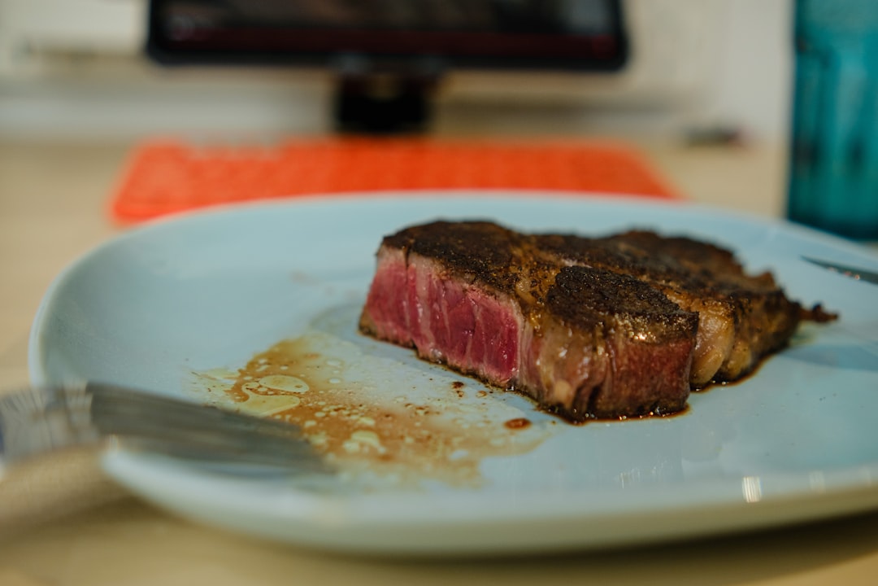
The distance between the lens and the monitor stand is seven hundred twenty-three millimetres.
